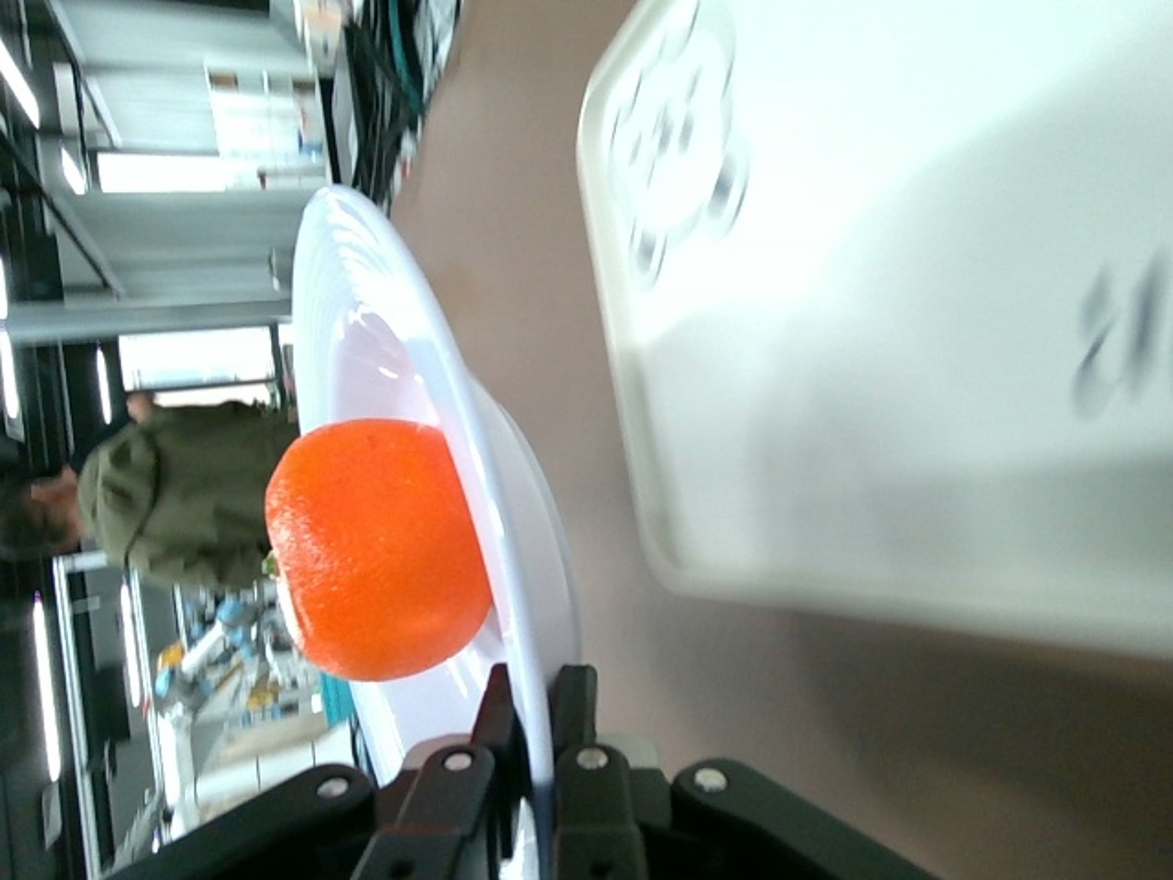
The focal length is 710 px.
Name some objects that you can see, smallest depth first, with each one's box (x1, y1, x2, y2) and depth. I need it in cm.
orange fruit: [266, 420, 491, 680], 16.5 cm
white plastic tray: [579, 0, 1173, 656], 23.0 cm

